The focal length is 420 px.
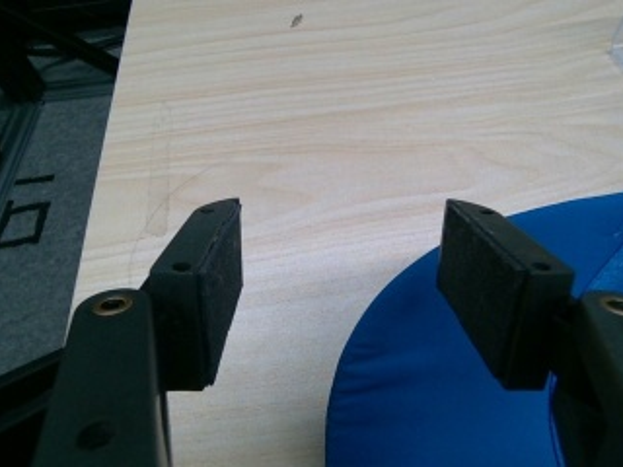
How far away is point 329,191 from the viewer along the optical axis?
0.194 m

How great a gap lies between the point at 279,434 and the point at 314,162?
0.395 feet

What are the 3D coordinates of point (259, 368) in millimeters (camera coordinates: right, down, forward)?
(-18, 49, 152)

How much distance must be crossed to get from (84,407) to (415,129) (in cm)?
19.4

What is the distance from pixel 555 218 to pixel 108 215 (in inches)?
7.11

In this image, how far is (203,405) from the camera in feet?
0.479

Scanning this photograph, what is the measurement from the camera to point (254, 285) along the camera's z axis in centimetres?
17.0

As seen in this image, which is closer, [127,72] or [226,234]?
[226,234]

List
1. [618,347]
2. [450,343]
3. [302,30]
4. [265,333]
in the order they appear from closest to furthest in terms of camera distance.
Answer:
[618,347] → [450,343] → [265,333] → [302,30]

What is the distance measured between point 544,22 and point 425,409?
0.806ft

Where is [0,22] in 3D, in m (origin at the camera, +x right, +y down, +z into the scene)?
(-0.783, -0.533, 1.065)

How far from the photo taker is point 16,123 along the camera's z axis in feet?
3.756

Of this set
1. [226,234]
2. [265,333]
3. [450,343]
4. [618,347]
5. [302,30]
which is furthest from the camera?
[302,30]

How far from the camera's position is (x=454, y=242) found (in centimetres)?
10.1

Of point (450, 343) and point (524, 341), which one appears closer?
point (524, 341)

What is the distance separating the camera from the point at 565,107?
0.214 metres

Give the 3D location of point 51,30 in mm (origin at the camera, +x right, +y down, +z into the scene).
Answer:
(-671, -526, 1089)

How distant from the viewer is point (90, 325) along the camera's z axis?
0.066 m

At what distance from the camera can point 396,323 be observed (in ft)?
0.424

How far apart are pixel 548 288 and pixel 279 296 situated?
0.357 feet

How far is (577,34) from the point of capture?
9.71 inches

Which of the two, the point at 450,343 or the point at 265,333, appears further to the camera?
the point at 265,333

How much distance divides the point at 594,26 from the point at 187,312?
0.963ft
